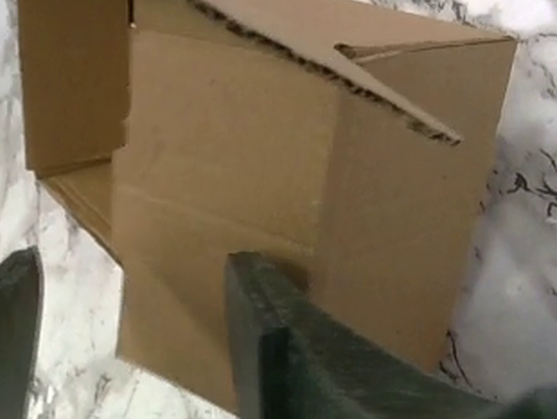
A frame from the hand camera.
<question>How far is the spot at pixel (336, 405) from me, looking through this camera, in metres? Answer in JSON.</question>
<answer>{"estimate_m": 0.072}</answer>
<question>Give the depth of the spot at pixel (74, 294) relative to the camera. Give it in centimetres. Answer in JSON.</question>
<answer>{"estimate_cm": 33.0}</answer>
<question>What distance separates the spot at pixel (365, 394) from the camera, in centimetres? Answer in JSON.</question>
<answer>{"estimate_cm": 7.8}</answer>
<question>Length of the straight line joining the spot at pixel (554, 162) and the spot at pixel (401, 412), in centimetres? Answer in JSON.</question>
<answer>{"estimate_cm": 14.2}</answer>
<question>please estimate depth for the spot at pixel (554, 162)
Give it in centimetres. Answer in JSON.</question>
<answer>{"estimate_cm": 19.5}</answer>
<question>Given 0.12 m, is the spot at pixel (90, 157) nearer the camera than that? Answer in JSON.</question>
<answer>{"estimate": false}</answer>
